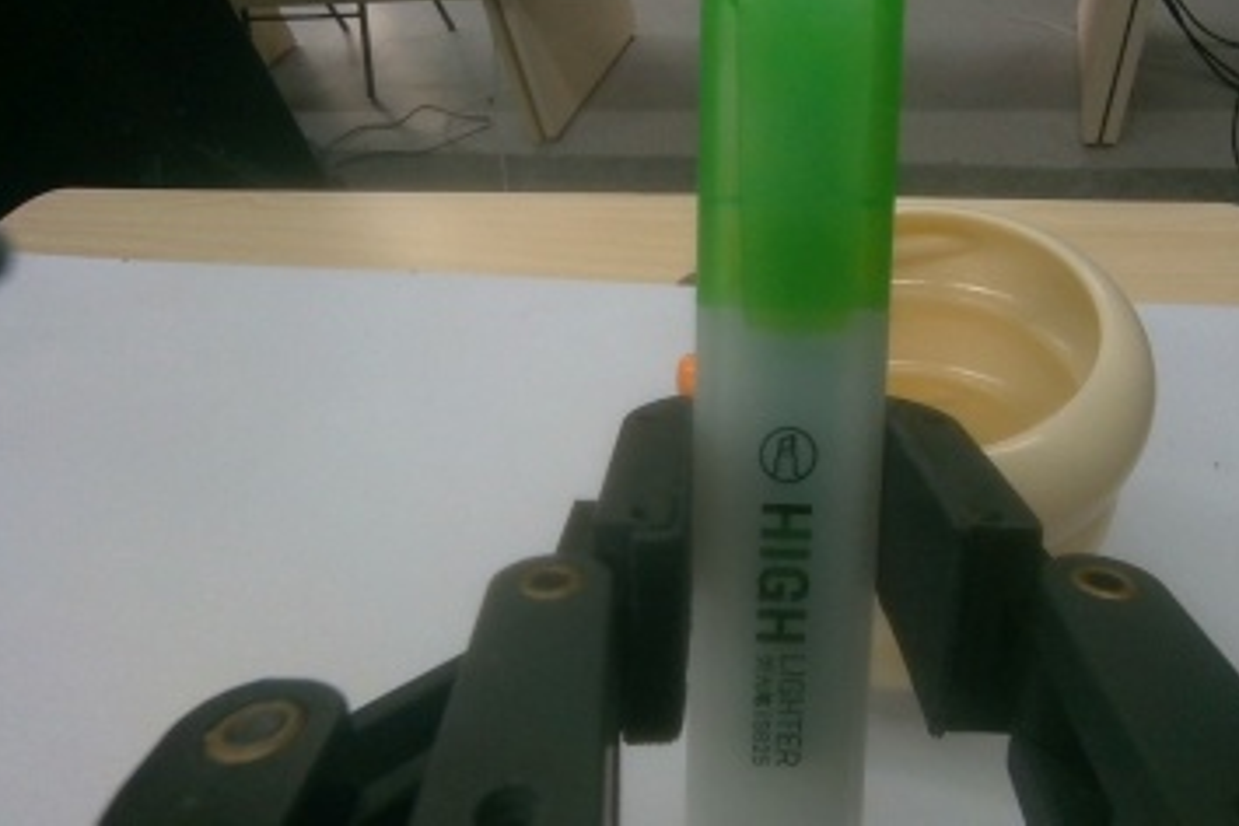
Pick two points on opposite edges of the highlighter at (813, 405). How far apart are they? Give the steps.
Physical size ≈ 2.2 cm
Edges: (694, 403), (883, 407)
Apparent size = sqrt((883 - 694)^2 + (407 - 403)^2) = 189 px
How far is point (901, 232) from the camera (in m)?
0.203
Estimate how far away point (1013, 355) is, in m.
0.209
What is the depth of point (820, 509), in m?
0.088
